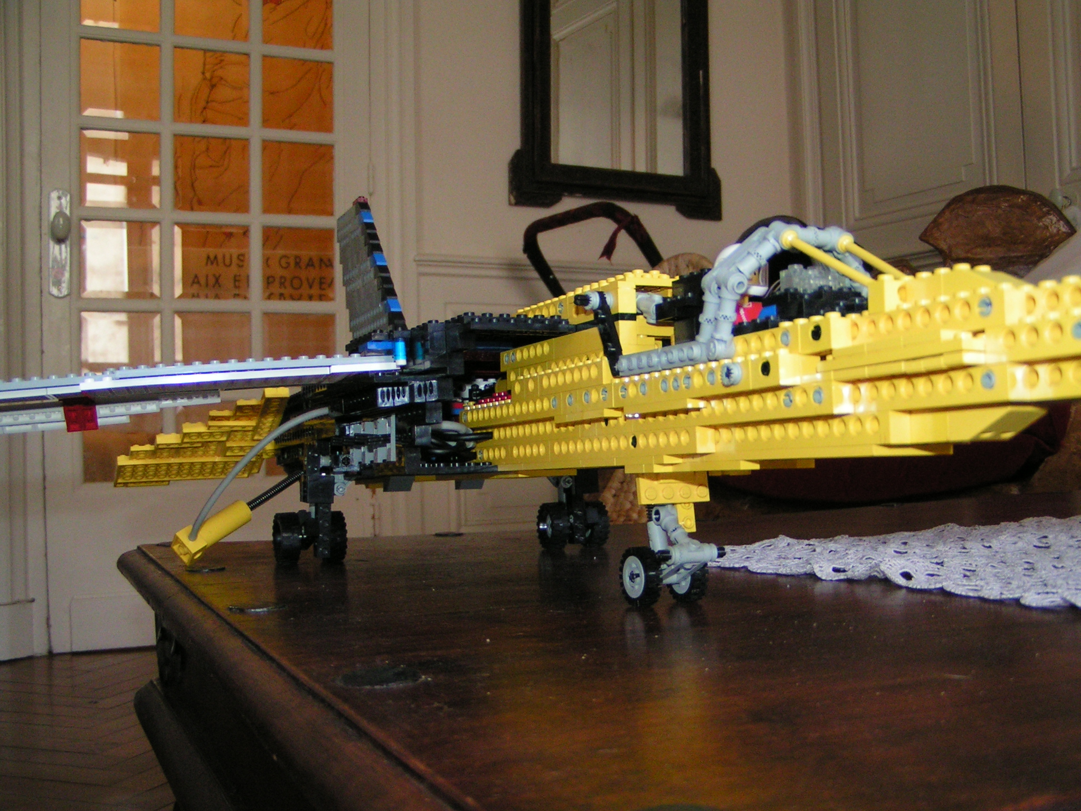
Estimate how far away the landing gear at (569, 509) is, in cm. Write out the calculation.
Opposite edges: (578, 469), (578, 544)
True span: about 4.9 cm
Span in pixels = 544 - 469 = 75 px
Focal length: about 1190 px
Distance = focal length * true span / span in pixels = 1190 * 4.9 / 75 = 77.7 cm
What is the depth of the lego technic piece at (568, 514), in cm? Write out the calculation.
Opposite edges: (579, 469), (579, 544)
True span: about 4.9 cm
Span in pixels = 544 - 469 = 75 px
Distance = focal length * true span / span in pixels = 1190 * 4.9 / 75 = 77.7 cm
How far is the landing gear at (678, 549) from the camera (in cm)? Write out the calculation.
Opposite edges: (675, 505), (625, 597)
True span: about 4.3 cm
Span in pixels = sqrt((675 - 625)^2 + (597 - 505)^2) = 105 px
Distance = focal length * true span / span in pixels = 1190 * 4.3 / 105 = 48.7 cm
